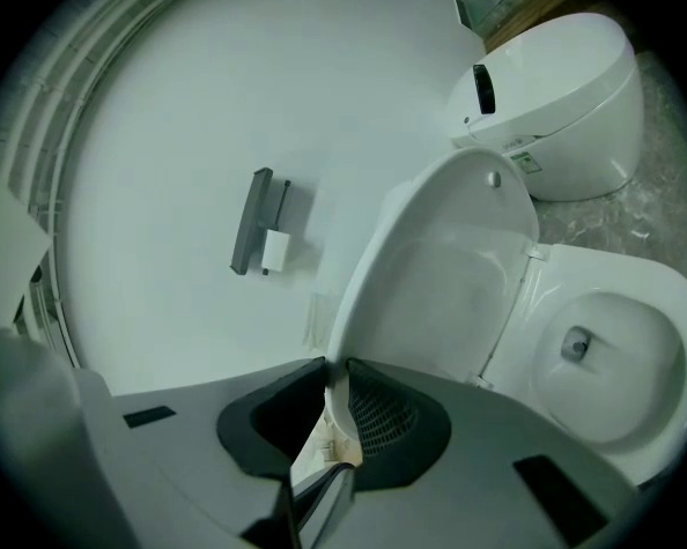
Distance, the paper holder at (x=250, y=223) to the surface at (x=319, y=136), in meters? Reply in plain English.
I'd say 0.346 meters.

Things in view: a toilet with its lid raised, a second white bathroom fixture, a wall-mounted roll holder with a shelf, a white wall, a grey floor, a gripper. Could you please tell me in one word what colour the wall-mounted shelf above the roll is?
Grey

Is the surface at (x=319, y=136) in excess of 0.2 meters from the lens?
yes

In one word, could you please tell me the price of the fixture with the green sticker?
Unknown

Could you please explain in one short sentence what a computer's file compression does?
It encodes data more compactly so that files take up less storage space.

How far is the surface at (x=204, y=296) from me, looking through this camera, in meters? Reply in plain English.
It's 0.483 meters away.

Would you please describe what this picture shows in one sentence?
A wide-angle view past a gripper shows a bathroom setting with an open white toilet, another white fixture with a closed top beside it, and a paper roll on a holder mounted on a pale wall.

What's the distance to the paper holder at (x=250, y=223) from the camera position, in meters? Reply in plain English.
Somewhere near 0.397 meters.

